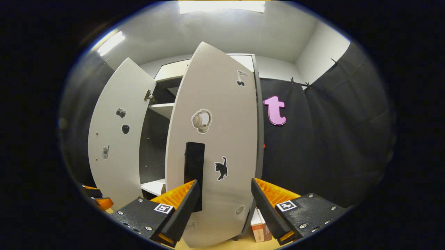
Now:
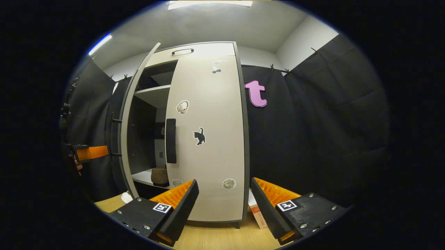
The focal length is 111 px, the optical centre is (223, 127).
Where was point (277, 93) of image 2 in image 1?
[297, 109]
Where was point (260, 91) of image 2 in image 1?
[280, 107]
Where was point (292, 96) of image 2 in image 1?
[312, 113]
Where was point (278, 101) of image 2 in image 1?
[298, 118]
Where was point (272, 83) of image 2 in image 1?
[291, 98]
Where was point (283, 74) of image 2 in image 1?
[304, 88]
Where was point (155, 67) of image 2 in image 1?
[170, 80]
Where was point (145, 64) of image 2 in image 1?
[160, 75]
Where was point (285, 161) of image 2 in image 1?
[300, 182]
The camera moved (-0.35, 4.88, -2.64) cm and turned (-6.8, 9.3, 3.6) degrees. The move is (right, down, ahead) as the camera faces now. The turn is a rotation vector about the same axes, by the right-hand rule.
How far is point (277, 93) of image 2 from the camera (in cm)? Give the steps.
In image 1: (297, 109)
Lens distortion: too large to triangulate
Estimated depth ≈ 88.8 cm
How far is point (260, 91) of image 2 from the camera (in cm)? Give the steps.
In image 1: (280, 107)
Lens distortion: too large to triangulate
Estimated depth ≈ 89.1 cm
